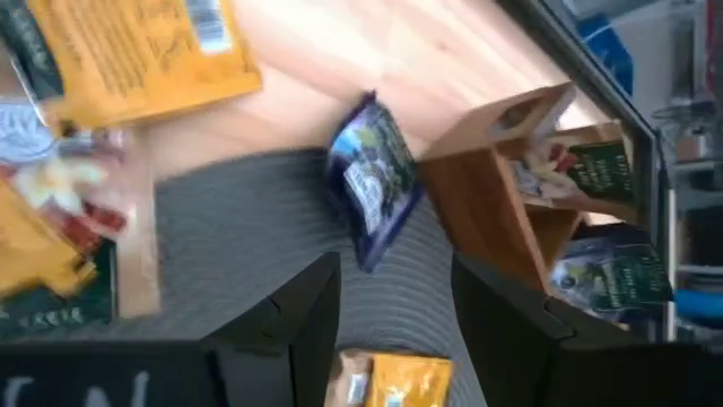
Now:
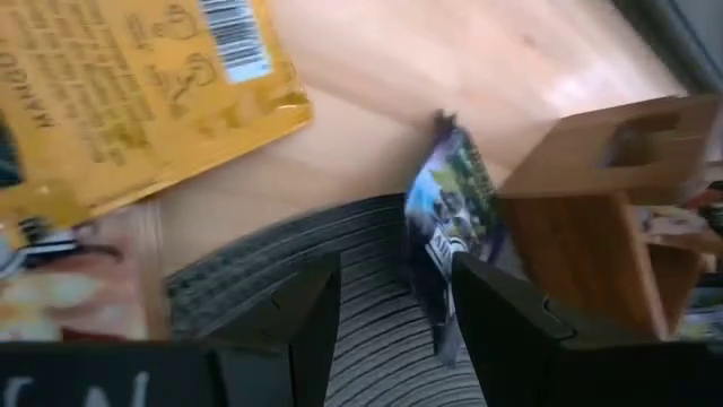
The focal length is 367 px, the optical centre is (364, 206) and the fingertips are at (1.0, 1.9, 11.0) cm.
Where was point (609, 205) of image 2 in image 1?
[488, 158]
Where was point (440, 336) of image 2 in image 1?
[361, 250]
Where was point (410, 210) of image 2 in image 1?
[333, 149]
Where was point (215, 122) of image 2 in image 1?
[191, 77]
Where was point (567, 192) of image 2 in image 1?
[461, 151]
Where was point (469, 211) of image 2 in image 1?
[385, 162]
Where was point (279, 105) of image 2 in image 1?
[238, 71]
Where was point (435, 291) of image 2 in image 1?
[358, 217]
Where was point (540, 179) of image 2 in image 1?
[447, 146]
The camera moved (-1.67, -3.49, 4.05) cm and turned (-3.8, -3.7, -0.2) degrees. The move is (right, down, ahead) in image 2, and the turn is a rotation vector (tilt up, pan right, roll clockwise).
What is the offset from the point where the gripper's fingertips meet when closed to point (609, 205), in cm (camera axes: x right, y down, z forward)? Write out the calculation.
In image 1: (488, 158)
Lens distortion: small
Without the rotation = (488, 158) rotated by (3.8, 3.7, 0.2) degrees = (517, 132)
Shift in x = 517 - 609 = -92 px
Pixels from centre = 517 - 364 = 153 px
Depth = (focal length * move right - pixels from centre * move ahead) / shift = (367 * (-1.67) - 153 * 4.05) / (-92) = (-612.89 - 619.65) / (-92) = -1232.54 / (-92) = 13.4 cm
Right of the camera ~ 9.1 cm
Down from the camera ~ -0.1 cm
From the fingertips = (right, down, depth) - fingertips = (9.1, -0.1, 13.4) - (1.0, 1.9, 11.0) = (8.1, -2.0, 2.4) cm
Between the fingers? no
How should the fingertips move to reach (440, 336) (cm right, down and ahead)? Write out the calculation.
In image 1: (361, 250)
Lens distortion: small
Without the rotation = (361, 250) rotated by (3.8, 3.7, 0.2) degrees = (385, 226)
Shift in y = 226 - 336 = -110 px
Pixels from centre = 226 - 206 = 20 px
Depth = (focal length * move down - pixels from centre * move ahead) / shift = (367 * (-3.49) - 20 * 4.05) / (-110) = (-1280.83 - 81) / (-110) = -1361.83 / (-110) = 12.4 cm
Right of the camera = (x - centre x) * depth / focal length = (440 - 364) * 12.4 / 367 = 2.6 cm
Down from the camera = (y - centre y) * depth / focal length = (336 - 206) * 12.4 / 367 = 4.4 cm
From the fingertips = (right, down, depth) - fingertips = (2.6, 4.4, 12.4) - (1.0, 1.9, 11.0) = (1.6, 2.5, 1.4) cm
Between the fingers? no
